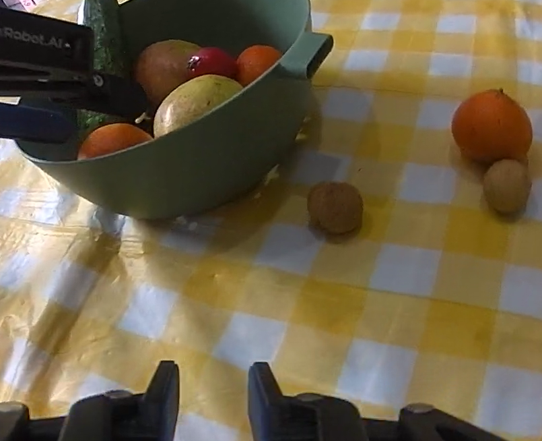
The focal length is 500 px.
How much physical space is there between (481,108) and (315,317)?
0.449 feet

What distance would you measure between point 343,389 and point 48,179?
0.934 feet

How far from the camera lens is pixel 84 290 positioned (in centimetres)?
28.6

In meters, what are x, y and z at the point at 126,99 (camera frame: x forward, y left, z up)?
(0.219, 0.064, 0.056)

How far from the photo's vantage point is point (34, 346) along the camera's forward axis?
0.268 metres

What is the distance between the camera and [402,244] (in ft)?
0.812

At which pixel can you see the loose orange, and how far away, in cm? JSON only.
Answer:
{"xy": [492, 125], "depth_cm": 23.8}

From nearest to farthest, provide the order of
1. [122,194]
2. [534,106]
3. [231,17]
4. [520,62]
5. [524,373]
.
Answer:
[524,373], [122,194], [534,106], [520,62], [231,17]

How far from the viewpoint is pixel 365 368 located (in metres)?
0.213

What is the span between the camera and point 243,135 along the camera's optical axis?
242mm

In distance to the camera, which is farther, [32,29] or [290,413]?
[32,29]

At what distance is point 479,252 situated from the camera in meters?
0.232

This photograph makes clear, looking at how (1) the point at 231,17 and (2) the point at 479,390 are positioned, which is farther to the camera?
(1) the point at 231,17

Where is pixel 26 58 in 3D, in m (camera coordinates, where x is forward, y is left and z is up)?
(0.150, 0.081, 0.056)

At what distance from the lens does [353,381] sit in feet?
0.690

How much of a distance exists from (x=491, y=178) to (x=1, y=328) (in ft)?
0.984

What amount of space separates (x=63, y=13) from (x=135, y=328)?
55.8 centimetres

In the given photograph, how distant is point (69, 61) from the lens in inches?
6.48
